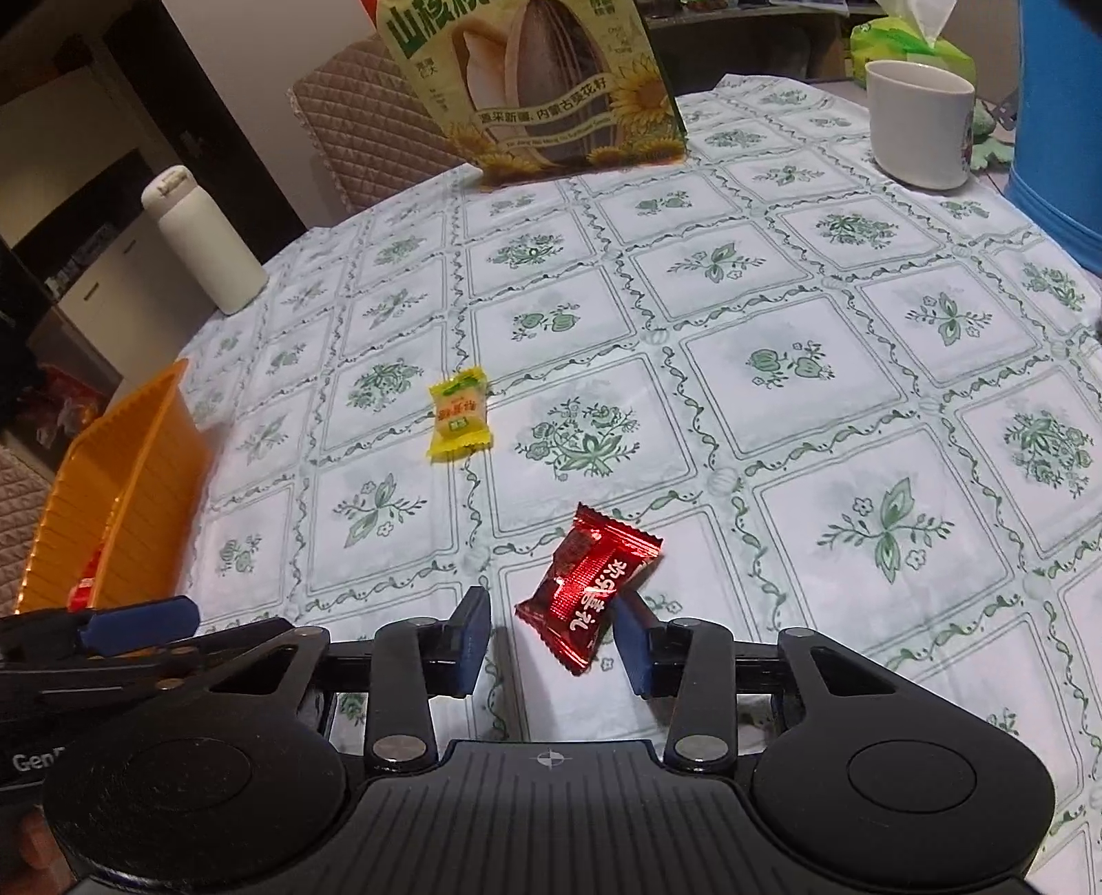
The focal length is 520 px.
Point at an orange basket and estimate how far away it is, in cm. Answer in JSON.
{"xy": [128, 486], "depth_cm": 22.6}
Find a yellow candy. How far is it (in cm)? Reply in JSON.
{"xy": [461, 396], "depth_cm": 24.3}
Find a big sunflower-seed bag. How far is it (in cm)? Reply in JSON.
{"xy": [537, 88], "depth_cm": 30.7}
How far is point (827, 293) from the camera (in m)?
0.221
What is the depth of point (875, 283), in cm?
21.5
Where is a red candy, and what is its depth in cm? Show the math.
Location: (603, 551)
Edge pixels: (547, 644), (622, 523)
Apparent size = sqrt((622 - 547)^2 + (644 - 523)^2) = 142 px
Actual size ≈ 4.9 cm
Depth = focal length * actual size / apparent size = 520 * 4.9 / 142 = 17.9 cm
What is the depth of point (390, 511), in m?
0.232
